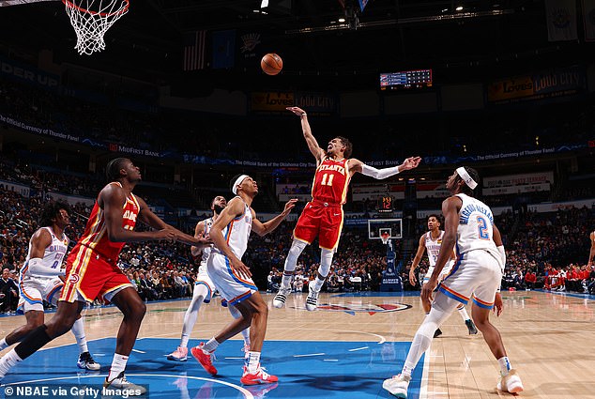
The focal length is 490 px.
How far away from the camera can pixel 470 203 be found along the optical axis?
501 cm

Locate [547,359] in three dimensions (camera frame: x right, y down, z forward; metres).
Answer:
(3.27, 2.09, 6.46)

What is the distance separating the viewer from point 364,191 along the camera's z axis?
126 feet

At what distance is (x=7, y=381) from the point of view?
5.21m

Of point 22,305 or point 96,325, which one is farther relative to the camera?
point 96,325

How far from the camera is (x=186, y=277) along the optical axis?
22609mm

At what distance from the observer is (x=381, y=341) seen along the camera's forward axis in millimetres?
8234

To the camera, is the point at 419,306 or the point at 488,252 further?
the point at 419,306

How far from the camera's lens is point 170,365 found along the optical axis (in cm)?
632

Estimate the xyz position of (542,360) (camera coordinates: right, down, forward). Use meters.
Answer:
(3.18, 2.08, 6.40)

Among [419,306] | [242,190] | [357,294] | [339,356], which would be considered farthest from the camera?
[357,294]

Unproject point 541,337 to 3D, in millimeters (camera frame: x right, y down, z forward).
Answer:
(4222, 2383, 8531)

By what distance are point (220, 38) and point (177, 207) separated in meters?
12.1

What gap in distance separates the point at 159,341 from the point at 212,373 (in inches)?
125

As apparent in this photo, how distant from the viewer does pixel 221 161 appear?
35.5m

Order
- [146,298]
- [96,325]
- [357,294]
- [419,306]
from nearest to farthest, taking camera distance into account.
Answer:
[96,325] → [419,306] → [146,298] → [357,294]

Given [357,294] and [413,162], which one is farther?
[357,294]

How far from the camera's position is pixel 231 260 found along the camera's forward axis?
16.9ft

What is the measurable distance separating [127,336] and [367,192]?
34.5m

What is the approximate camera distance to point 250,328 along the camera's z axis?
5785 mm

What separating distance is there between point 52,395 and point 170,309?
36.4 ft

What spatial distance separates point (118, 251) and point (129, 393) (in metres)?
1.34

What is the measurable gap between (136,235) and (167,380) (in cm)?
194
